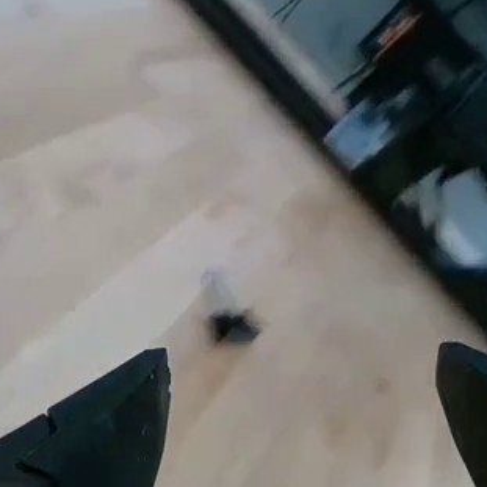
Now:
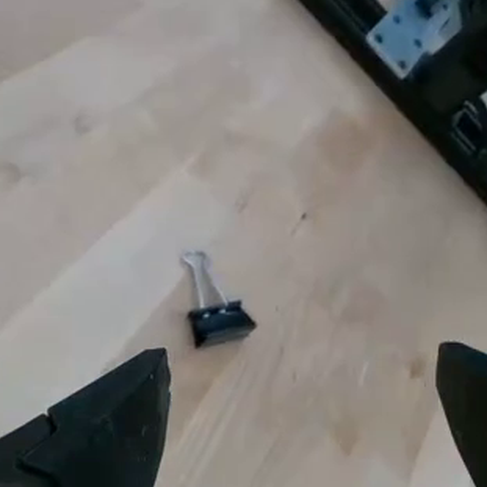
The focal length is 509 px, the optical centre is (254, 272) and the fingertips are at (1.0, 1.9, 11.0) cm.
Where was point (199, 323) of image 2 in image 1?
[217, 324]
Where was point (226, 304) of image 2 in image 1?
[233, 315]
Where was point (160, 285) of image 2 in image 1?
[185, 294]
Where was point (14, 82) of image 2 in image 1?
[78, 135]
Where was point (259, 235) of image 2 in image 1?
[255, 268]
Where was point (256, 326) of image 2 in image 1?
[258, 334]
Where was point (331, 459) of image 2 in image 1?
[319, 455]
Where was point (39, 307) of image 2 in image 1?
[98, 298]
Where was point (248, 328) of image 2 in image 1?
[252, 334]
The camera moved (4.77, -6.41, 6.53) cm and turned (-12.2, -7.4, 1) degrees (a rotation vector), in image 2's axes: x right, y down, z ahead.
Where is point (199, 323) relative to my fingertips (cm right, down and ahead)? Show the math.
In image 1: (217, 324)
Lens distortion: small
Corrected for the turn = (217, 324) rotated by (12.2, 7.4, -1) degrees = (283, 215)
Disparity in y = 215 - 323 = -108 px
Pixels from centre = 215 - 272 = -57 px
Depth = (focal length * move down - pixels from centre * move ahead) / disparity = (509 * (-6.41) - (-57) * 6.53) / (-108) = (-3262.69 - (-372.21)) / (-108) = -2890.48 / (-108) = 26.8 cm
Right of the camera = (x - centre x) * depth / focal length = (199 - 254) * 26.8 / 509 = -2.9 cm
Down from the camera = (y - centre y) * depth / focal length = (323 - 272) * 26.8 / 509 = 2.7 cm
Offset = (right, down, depth) - fingertips = (-2.9, 2.7, 26.8) - (1.0, 1.9, 11.0) = (-3.9, 0.8, 15.8) cm
Between the fingers? no
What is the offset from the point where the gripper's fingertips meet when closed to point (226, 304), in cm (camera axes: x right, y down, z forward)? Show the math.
In image 1: (233, 315)
Lens distortion: small
Corrected for the turn = (233, 315) rotated by (12.2, 7.4, -1) degrees = (299, 206)
Disparity in y = 206 - 304 = -98 px
Pixels from centre = 206 - 272 = -66 px
Depth = (focal length * move down - pixels from centre * move ahead) / disparity = (509 * (-6.41) - (-66) * 6.53) / (-98) = (-3262.69 - (-430.98)) / (-98) = -2831.71 / (-98) = 28.9 cm
Right of the camera = (x - centre x) * depth / focal length = (226 - 254) * 28.9 / 509 = -1.6 cm
Down from the camera = (y - centre y) * depth / focal length = (304 - 272) * 28.9 / 509 = 1.8 cm
Offset = (right, down, depth) - fingertips = (-1.6, 1.8, 28.9) - (1.0, 1.9, 11.0) = (-2.6, -0.1, 17.9) cm
Between the fingers? no
